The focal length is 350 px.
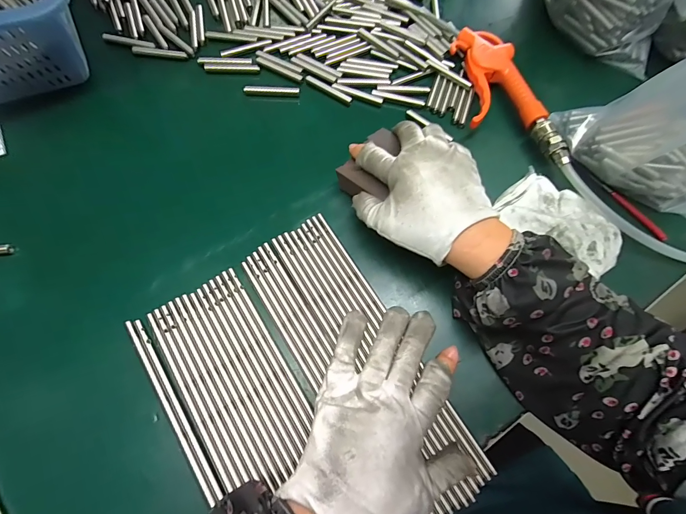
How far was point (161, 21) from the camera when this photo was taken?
419 millimetres

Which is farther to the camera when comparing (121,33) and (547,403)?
(121,33)

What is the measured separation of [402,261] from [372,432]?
147 millimetres

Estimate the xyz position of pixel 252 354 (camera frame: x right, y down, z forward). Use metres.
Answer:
(-0.071, 0.078, 0.285)

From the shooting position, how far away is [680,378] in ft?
0.69

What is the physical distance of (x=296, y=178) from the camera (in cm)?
35.0

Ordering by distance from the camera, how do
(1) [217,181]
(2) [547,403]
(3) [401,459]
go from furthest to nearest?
(1) [217,181]
(2) [547,403]
(3) [401,459]

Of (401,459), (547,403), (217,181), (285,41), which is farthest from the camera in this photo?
(285,41)

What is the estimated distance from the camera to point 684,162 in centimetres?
30.5

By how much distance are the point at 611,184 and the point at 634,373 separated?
0.20 meters

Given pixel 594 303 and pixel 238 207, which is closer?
pixel 594 303

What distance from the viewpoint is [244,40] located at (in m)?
0.41

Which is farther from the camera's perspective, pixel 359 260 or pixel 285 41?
pixel 285 41

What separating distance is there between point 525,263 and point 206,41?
0.42 m

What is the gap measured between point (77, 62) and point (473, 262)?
1.388 ft

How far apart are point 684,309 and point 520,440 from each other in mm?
1421

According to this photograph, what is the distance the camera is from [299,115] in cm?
37.7

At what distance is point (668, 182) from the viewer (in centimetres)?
30.3

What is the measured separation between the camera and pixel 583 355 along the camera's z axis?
0.23 meters

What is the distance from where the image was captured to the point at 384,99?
1.224 feet

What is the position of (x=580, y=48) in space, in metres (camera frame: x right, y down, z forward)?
(0.285, -0.251, 0.396)

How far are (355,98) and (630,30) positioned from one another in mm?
316

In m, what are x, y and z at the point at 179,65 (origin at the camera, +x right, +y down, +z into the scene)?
(-0.178, -0.212, 0.399)
